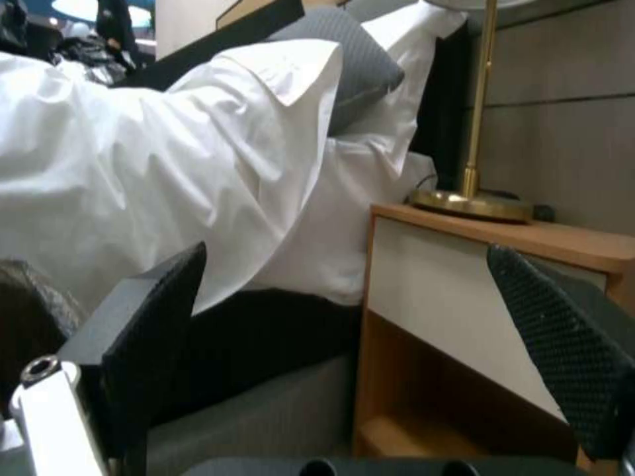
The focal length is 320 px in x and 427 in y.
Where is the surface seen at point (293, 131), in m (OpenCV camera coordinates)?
(-0.036, -0.113, 0.458)

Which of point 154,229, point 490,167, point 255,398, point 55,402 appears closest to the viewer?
point 55,402

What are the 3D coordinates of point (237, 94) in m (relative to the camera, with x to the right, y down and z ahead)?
(-0.111, -0.148, 0.441)

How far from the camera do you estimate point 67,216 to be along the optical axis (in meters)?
0.338

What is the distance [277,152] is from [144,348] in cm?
38.4

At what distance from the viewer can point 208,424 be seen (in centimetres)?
51.8

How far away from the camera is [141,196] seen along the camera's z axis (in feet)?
1.256

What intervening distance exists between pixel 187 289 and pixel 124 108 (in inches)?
14.51

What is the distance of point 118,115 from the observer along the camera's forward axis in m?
0.382

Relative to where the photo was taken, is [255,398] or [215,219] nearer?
[215,219]

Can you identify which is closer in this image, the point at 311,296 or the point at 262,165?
the point at 262,165

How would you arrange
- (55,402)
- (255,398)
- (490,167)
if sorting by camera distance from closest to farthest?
(55,402), (255,398), (490,167)

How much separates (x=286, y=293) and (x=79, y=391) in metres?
0.537

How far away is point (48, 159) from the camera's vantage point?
12.99 inches

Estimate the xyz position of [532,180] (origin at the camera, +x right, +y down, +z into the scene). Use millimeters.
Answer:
(609, -123, 912)

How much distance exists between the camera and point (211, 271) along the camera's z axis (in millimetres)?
440

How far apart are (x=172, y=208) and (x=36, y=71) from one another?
17.6 centimetres

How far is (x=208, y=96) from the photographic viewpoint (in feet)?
1.447

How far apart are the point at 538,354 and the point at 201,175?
0.393m

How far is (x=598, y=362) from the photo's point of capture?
0.256 feet

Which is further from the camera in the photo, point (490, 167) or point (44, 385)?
point (490, 167)

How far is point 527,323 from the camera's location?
10.3 centimetres
